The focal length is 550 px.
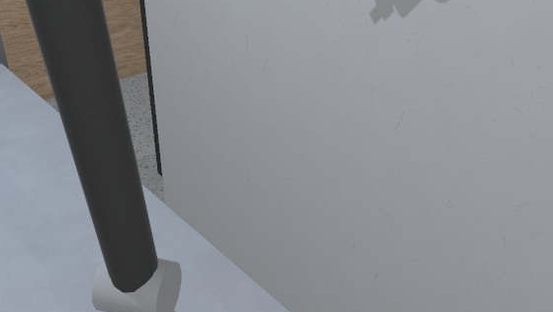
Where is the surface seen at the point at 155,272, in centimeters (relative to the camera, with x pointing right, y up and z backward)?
(-10.5, -10.2, -48.4)

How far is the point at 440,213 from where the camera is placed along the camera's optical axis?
2.842 feet

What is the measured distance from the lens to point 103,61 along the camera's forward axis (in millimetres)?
352

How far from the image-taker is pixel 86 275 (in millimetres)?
647

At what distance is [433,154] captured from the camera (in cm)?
83.8

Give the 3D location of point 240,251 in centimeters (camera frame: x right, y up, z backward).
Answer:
(-9.1, -24.6, -142.1)

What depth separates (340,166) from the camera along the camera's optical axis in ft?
3.323

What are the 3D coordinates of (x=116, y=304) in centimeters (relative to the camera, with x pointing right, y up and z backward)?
(-14.0, -13.0, -48.4)

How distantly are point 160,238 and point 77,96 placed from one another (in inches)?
14.94

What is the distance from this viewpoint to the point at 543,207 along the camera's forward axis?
0.726 metres

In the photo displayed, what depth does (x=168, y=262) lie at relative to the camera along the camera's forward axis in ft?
1.638

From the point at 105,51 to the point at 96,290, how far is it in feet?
0.761

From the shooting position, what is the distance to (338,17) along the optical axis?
0.895m

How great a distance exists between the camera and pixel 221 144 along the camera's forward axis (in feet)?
4.330

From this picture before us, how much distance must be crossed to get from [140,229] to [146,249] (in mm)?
25
